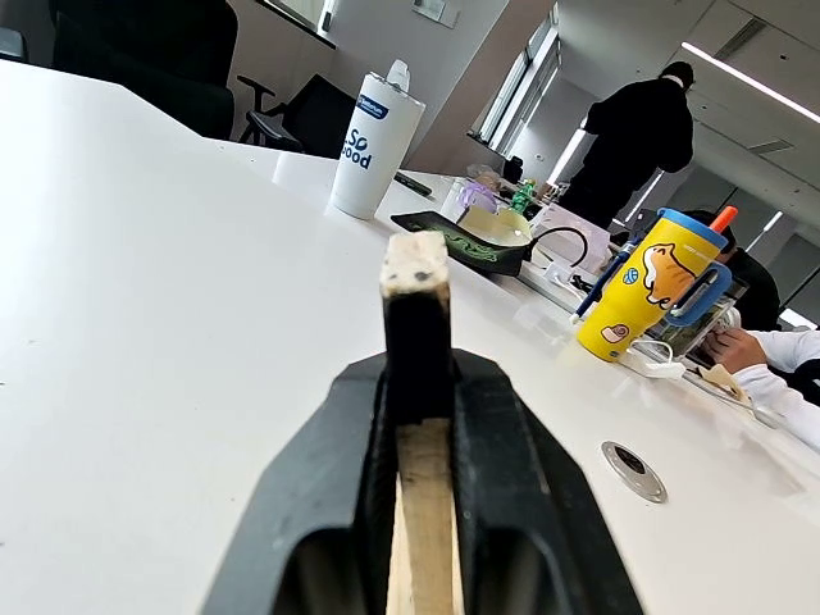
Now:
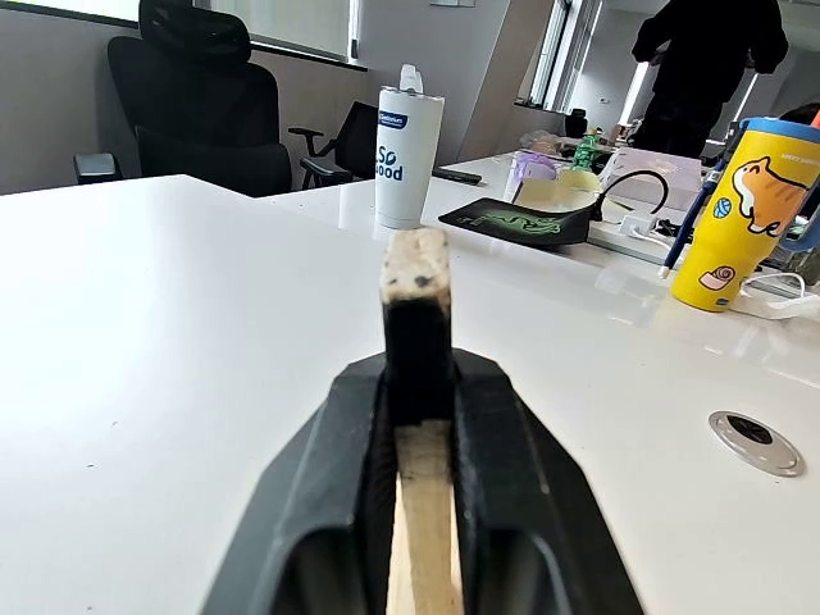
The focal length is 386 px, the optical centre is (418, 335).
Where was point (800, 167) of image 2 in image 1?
[694, 258]
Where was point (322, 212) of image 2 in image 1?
[275, 174]
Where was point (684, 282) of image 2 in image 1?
[588, 331]
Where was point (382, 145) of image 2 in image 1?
[356, 128]
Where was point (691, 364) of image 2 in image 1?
[588, 400]
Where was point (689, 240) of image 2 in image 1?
[599, 297]
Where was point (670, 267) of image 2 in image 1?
[580, 316]
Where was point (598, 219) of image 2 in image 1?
[528, 260]
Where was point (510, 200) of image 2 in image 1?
[455, 220]
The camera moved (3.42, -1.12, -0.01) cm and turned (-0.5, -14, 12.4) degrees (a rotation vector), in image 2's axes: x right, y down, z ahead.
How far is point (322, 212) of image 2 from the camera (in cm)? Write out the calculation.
Same point in image 1: (275, 174)
Lens distortion: small
With the camera's turn undone = (275, 174) rotated by (0.5, 14, -12.4) degrees = (345, 203)
Shift in x = 345 - 322 = 23 px
Pixels from centre = 345 - 418 = -73 px
Depth = (focal length * move right - pixels from centre * move ahead) / shift = (386 * 3.42 - (-73) * (-0.01)) / 23 = (1320.12 - 0.73) / 23 = 1319.39 / 23 = 57.4 cm
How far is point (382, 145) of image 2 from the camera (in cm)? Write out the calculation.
Same point in image 1: (356, 128)
Lens distortion: small
With the camera's turn undone = (356, 128) rotated by (0.5, 14, -12.4) degrees = (408, 136)
Shift in x = 408 - 382 = 26 px
Pixels from centre = 408 - 418 = -10 px
Depth = (focal length * move right - pixels from centre * move ahead) / shift = (386 * 3.42 - (-10) * (-0.01)) / 26 = (1320.12 - 0.1) / 26 = 1320.02 / 26 = 50.8 cm
